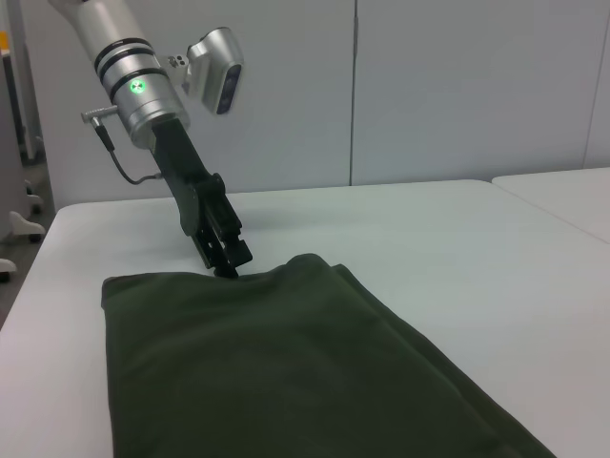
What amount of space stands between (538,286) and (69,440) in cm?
41.5

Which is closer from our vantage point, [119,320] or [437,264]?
[119,320]

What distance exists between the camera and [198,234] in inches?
21.83

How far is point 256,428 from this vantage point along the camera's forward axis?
347mm

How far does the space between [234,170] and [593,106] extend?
0.565m

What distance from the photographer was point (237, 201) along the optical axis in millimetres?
779

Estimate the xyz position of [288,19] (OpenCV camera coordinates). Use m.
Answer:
(-0.029, -0.270, 0.745)

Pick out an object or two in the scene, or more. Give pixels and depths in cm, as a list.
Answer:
- shirt [276, 363]: 41.2 cm

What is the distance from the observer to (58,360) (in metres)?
0.428

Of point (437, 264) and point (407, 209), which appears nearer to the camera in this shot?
point (437, 264)

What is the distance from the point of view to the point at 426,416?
1.189 ft

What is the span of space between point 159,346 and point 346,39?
0.510 m

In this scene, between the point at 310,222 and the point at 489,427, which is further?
the point at 310,222

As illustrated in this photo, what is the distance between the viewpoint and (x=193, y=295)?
1.624 feet

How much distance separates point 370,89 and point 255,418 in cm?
56.1

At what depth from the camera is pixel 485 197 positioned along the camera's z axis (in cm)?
80.1

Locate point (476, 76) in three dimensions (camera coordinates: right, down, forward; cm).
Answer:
(23.9, -22.1, 83.8)

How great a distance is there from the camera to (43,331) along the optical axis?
466mm
